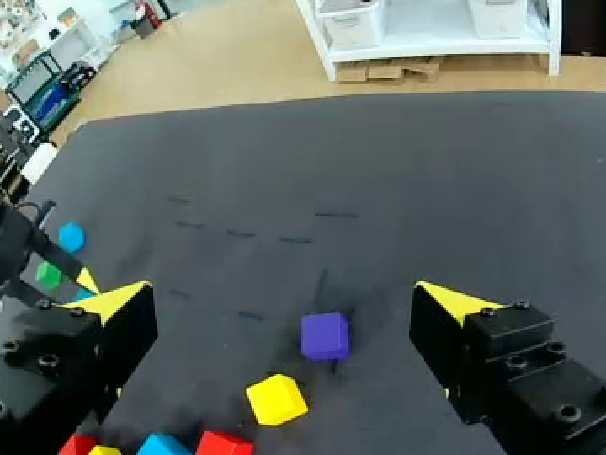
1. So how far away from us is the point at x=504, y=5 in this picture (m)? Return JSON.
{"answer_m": 1.057}
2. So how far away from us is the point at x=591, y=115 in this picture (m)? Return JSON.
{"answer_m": 0.277}
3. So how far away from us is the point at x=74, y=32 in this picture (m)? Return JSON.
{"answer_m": 3.325}
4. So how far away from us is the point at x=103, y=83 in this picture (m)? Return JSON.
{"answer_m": 3.445}
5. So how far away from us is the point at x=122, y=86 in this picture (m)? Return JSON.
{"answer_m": 3.051}
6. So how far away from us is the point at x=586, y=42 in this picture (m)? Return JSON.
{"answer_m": 1.092}
